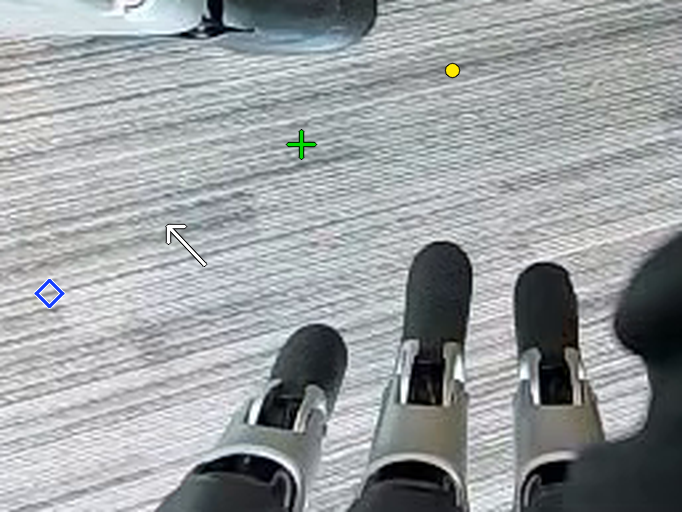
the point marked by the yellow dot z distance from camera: 0.567 meters
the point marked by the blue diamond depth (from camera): 0.573 meters
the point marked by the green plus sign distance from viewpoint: 0.568 meters
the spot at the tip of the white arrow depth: 0.571 meters
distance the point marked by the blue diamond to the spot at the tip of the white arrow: 0.086 meters
